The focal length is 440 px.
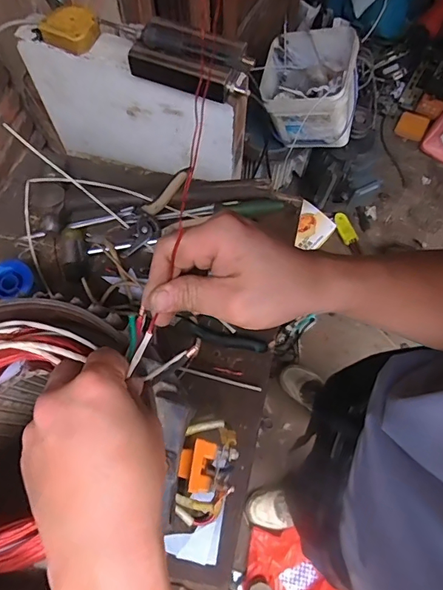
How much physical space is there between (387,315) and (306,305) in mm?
78

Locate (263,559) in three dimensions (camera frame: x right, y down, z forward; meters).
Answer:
(0.115, 0.734, 1.211)

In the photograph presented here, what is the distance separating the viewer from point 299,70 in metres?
1.140

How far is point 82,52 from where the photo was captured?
637 mm

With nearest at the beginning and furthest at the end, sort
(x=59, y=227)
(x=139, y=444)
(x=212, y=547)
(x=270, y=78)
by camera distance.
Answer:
(x=139, y=444)
(x=212, y=547)
(x=59, y=227)
(x=270, y=78)

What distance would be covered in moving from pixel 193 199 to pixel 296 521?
41.27 inches

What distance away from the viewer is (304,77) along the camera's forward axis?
108.5cm

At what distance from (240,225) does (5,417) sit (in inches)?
12.69

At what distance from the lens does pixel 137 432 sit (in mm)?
240

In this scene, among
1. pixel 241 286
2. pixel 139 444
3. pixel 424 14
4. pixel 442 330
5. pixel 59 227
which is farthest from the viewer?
pixel 424 14

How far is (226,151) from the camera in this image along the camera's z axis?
2.327 feet

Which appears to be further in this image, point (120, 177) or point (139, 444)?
point (120, 177)

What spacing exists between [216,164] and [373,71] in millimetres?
1093

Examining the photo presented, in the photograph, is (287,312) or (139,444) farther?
(287,312)

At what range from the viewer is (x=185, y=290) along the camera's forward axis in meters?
0.284

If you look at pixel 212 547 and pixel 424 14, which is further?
pixel 424 14

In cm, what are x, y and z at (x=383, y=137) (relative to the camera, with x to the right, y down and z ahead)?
(59.6, -57.8, 158.9)

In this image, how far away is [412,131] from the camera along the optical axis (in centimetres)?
158.8

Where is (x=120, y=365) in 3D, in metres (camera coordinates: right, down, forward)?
(-0.062, 0.043, 0.268)

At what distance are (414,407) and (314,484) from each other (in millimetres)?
1090

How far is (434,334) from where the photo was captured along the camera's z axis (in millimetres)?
349

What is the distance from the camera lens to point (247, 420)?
1.899ft

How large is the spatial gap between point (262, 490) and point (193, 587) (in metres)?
0.824
